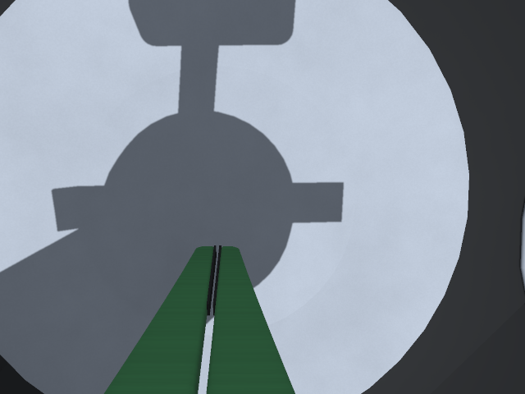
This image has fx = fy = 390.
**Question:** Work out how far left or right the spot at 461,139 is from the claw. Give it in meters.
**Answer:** 0.117 meters to the right.

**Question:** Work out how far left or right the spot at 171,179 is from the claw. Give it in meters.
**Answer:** 0.030 meters to the left.

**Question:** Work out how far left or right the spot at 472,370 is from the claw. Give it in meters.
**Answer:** 0.153 meters to the right.

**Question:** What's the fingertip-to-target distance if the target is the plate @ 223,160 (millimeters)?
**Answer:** 80 millimeters.

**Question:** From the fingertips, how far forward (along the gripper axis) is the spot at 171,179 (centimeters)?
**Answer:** 7.5 centimeters.

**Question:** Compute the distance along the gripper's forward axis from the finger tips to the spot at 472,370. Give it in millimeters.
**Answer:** 51 millimeters.

